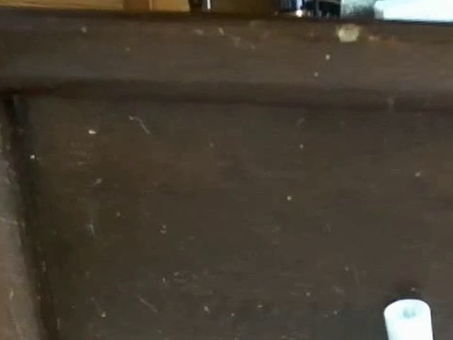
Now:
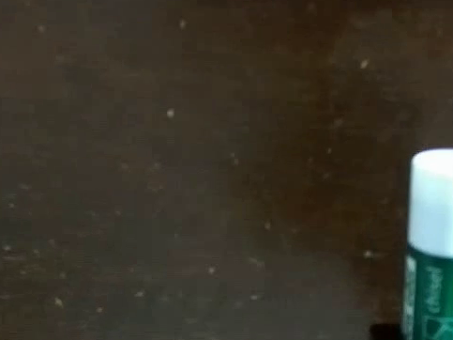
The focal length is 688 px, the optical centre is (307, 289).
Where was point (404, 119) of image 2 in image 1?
[441, 208]
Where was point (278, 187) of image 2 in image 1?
[355, 245]
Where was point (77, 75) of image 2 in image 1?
[231, 173]
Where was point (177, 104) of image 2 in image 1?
[294, 193]
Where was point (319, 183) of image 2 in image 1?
[382, 244]
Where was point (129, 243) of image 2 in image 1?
[255, 275]
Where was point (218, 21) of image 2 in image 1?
[324, 145]
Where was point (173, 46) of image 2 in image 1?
[294, 159]
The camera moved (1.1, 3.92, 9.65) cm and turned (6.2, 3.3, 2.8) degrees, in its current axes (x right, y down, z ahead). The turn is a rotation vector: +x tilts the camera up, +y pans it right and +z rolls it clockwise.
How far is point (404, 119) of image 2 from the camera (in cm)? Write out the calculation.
Match in image 1: (441, 208)
Lens distortion: small
Without the rotation = (441, 208) rotated by (-6.2, -3.3, -2.8) degrees = (397, 278)
Parallax in y = 278 − 119 = 159 px
Pixels from centre = 278 − 289 = -11 px
Depth = (focal length × move down − pixels from centre × move ahead) ÷ parallax = (688 × 3.92 − (-11) × 9.65) ÷ 159 = (2696.96 − (-106.15)) ÷ 159 = 2803.11 ÷ 159 = 17.6 cm
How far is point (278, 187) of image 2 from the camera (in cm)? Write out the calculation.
Match in image 1: (355, 245)
Lens distortion: small
Without the rotation = (355, 245) rotated by (-6.2, -3.3, -2.8) degrees = (315, 318)
Parallax in y = 318 − 187 = 131 px
Pixels from centre = 318 − 289 = 29 px
Depth = (focal length × move down − pixels from centre × move ahead) ÷ parallax = (688 × 3.92 − 29 × 9.65) ÷ 131 = (2696.96 − 279.85) ÷ 131 = 2417.11 ÷ 131 = 18.5 cm
